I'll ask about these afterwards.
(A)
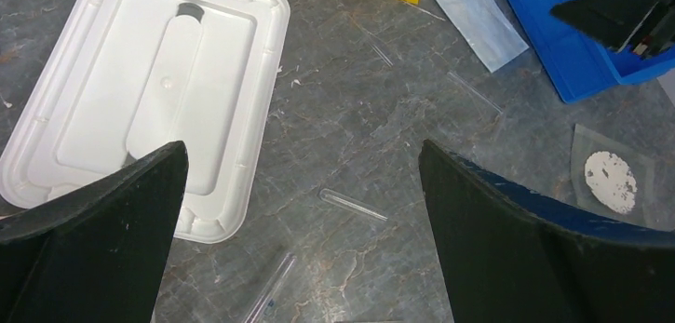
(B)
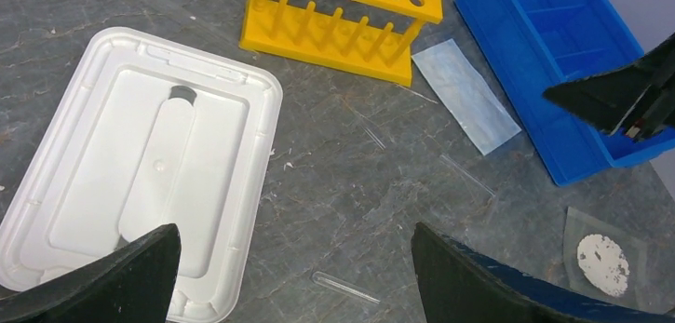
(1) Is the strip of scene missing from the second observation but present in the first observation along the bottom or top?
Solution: bottom
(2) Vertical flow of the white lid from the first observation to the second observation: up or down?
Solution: down
